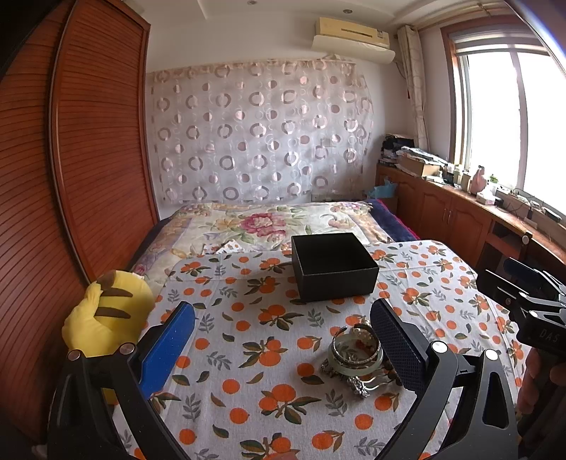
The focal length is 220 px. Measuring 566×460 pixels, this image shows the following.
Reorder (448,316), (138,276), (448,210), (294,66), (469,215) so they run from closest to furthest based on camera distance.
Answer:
(448,316), (138,276), (469,215), (448,210), (294,66)

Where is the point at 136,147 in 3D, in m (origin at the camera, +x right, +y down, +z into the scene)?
(-0.825, -0.527, 0.937)

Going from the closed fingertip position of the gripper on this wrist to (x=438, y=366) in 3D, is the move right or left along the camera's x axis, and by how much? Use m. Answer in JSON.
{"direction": "right", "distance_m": 0.052}

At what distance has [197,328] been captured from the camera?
0.955 ft

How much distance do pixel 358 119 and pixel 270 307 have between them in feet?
7.361

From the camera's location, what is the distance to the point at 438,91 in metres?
1.336

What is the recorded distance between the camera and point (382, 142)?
2.061m

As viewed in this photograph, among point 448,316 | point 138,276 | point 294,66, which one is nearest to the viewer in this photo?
point 448,316

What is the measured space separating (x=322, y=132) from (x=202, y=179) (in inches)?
51.31

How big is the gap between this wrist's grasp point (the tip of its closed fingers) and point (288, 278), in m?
0.271

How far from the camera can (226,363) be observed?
0.241 metres

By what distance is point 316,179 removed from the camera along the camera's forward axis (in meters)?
2.203

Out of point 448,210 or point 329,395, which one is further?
point 448,210

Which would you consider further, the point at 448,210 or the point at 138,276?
the point at 448,210

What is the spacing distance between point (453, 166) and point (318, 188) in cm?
142.1

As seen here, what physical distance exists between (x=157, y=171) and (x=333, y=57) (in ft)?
7.198

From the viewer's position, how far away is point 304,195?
2.278 meters

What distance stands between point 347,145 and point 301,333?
2.173m

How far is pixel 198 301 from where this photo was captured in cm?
34.4

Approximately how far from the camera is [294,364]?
0.241 metres

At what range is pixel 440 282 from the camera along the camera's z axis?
353 millimetres

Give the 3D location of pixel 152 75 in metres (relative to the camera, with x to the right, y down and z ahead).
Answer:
(-1.334, -1.691, 1.441)

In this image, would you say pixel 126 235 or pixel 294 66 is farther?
pixel 294 66

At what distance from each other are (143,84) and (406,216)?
2307 mm

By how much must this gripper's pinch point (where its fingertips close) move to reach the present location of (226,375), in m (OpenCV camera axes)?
(-0.069, 0.131, 0.095)

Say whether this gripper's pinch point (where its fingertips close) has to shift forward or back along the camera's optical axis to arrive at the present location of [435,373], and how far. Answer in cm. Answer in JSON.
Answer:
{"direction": "back", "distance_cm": 8.4}

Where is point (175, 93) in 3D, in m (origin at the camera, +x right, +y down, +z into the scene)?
(-1.064, -1.457, 1.596)
